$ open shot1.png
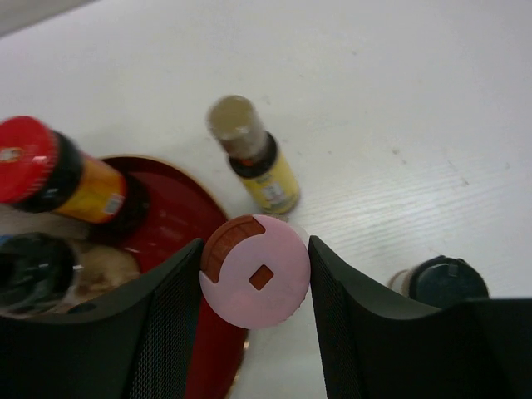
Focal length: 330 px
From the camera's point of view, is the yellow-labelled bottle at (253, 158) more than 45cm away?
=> No.
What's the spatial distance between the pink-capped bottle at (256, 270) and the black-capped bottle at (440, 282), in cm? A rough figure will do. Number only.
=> 11
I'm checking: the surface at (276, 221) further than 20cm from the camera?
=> No.
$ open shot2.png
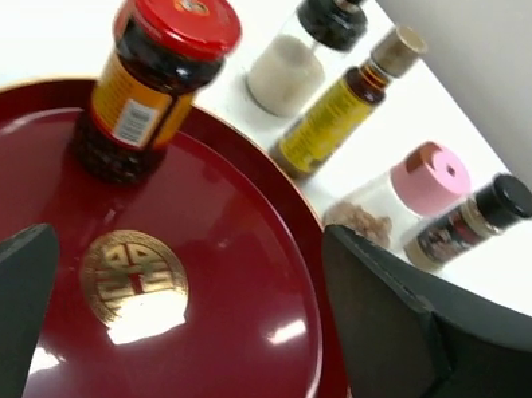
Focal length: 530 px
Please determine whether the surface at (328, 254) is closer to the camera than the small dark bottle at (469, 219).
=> Yes.
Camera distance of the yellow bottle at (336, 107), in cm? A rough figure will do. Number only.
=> 40
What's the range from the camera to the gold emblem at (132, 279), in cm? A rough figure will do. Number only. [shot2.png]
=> 32
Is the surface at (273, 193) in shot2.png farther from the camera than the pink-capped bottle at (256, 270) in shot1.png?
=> Yes.
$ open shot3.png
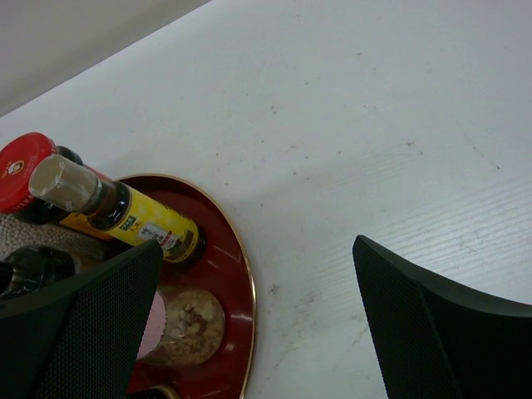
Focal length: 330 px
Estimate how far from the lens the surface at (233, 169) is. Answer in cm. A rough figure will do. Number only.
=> 34
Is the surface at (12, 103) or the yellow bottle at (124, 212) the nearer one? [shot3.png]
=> yellow bottle at (124, 212)
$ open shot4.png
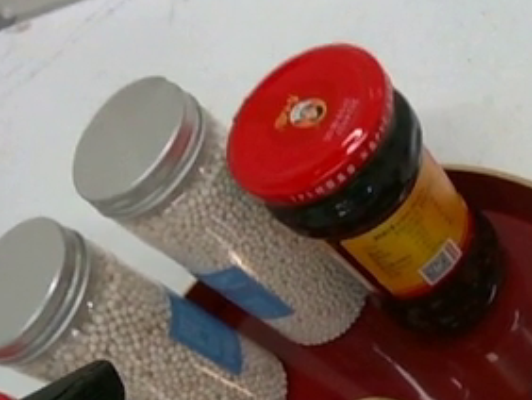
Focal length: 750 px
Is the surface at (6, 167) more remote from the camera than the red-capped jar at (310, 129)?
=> Yes.
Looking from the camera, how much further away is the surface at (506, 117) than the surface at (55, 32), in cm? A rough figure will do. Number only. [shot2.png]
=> 33
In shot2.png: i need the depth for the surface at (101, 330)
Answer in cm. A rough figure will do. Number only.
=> 30
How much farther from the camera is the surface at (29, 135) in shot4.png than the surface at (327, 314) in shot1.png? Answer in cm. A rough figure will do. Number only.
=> 60
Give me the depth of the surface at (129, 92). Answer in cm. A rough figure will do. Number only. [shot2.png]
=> 29
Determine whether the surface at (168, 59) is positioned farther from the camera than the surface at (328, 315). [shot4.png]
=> Yes.
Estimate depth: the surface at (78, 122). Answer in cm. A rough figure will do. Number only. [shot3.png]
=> 48
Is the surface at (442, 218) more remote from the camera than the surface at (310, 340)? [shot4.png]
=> No.
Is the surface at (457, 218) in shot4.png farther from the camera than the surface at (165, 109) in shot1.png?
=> No.
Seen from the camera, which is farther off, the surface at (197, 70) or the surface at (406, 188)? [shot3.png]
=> surface at (197, 70)
